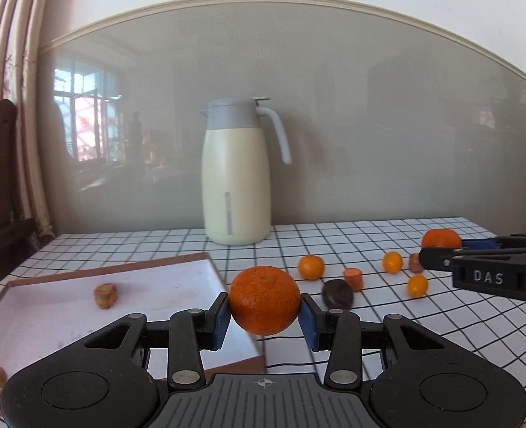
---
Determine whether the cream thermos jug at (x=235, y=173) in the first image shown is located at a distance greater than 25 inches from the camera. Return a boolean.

False

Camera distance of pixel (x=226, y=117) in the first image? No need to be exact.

Around 18 inches

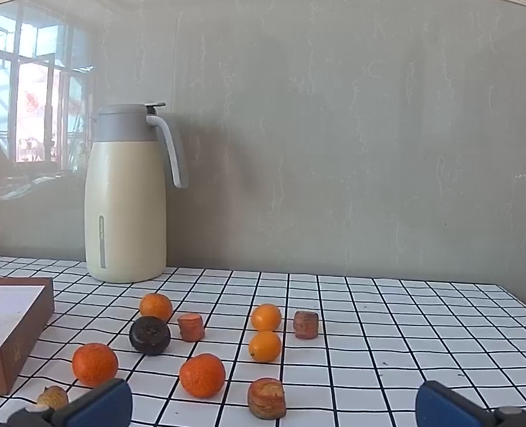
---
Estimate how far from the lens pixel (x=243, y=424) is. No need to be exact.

Around 12 inches

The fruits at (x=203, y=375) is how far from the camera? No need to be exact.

Around 13 inches

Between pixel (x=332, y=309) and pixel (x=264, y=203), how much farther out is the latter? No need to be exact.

Around 7 inches

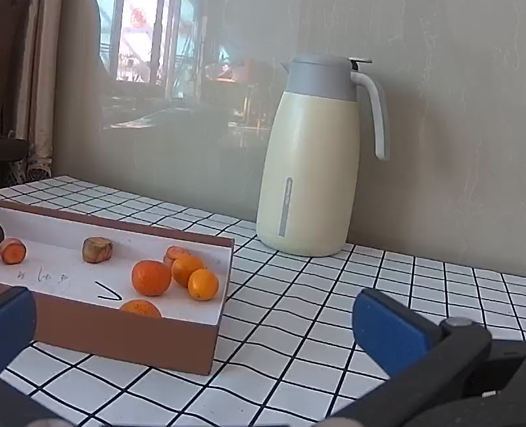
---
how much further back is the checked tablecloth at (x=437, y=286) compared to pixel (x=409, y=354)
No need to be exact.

Around 20 inches

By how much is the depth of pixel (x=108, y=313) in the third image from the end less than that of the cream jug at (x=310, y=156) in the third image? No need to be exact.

14 inches

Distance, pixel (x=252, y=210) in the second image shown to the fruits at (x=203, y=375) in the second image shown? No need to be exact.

Around 17 inches

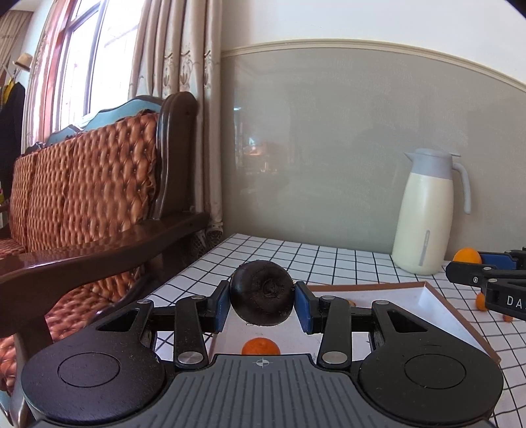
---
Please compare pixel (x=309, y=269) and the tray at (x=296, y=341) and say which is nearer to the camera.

The tray at (x=296, y=341)

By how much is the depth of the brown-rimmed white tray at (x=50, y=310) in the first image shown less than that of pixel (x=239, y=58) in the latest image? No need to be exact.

13 inches

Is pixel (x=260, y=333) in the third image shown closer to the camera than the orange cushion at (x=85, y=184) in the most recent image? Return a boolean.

True

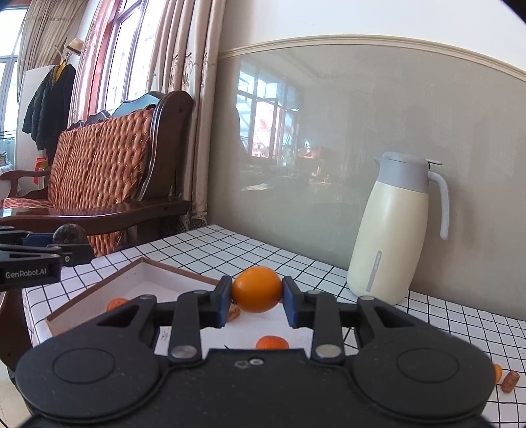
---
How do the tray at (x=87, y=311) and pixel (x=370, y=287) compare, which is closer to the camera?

The tray at (x=87, y=311)

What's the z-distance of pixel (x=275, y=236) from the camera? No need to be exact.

Around 26 inches

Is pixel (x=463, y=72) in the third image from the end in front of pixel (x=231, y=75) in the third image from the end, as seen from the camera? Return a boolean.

True

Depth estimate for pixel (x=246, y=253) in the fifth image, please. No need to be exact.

Around 23 inches

